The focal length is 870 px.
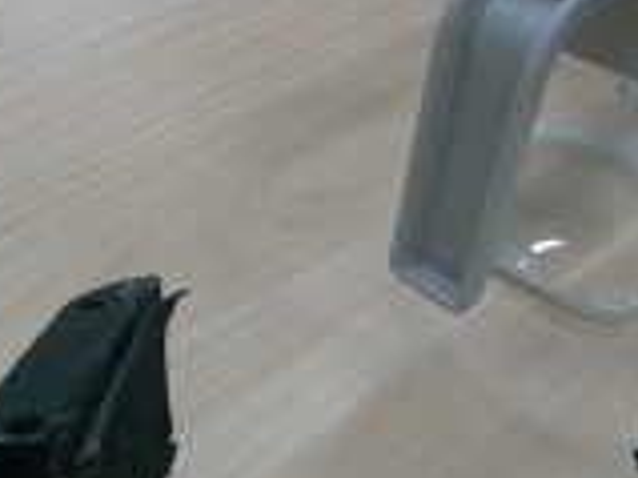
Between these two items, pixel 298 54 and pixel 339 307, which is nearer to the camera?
pixel 339 307

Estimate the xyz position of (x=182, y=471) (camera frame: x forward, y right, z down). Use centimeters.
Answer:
(17.9, -2.8, 4.8)

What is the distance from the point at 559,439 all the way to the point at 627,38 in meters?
0.086

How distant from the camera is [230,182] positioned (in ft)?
0.822

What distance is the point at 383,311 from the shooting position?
0.708 ft

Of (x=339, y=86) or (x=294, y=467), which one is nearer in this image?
(x=294, y=467)

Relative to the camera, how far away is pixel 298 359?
20.3 cm

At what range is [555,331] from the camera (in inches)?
8.42

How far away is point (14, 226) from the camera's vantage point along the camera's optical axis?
23.3 cm

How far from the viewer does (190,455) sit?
0.182 m

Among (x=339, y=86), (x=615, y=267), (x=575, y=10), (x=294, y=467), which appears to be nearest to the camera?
(x=575, y=10)

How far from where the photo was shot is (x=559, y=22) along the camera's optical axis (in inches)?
5.84

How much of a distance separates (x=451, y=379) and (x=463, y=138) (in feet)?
0.200

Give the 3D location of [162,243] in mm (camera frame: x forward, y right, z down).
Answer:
(231, -41, 1)

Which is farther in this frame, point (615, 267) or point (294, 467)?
point (615, 267)

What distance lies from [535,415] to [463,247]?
4.4 cm

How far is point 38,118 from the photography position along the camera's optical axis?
27.0 centimetres

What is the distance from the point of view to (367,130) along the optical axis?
27.3 cm

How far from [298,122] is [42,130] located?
0.078 metres

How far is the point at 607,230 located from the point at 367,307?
0.077 m

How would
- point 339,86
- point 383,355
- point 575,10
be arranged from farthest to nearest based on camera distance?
point 339,86 > point 383,355 > point 575,10

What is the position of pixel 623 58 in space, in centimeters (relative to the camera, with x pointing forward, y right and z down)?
(17.0, 6.0, -3.5)

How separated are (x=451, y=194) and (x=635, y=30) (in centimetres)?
4.7
